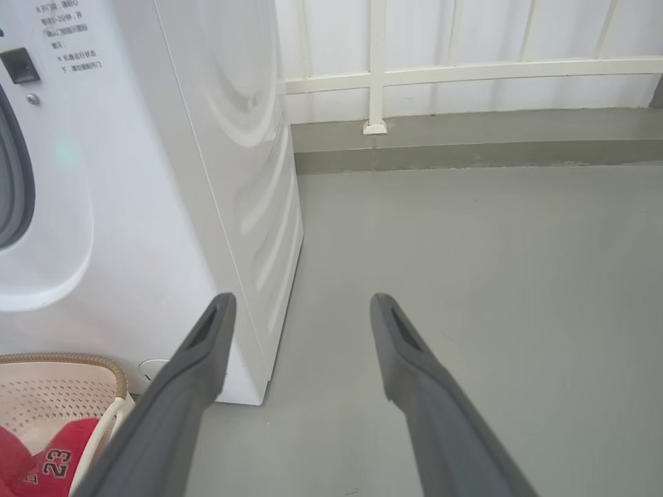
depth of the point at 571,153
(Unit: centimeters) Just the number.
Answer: 93.0
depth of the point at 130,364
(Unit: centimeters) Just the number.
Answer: 41.4
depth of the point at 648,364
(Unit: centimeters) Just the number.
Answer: 49.7
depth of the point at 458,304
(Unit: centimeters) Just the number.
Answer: 60.4
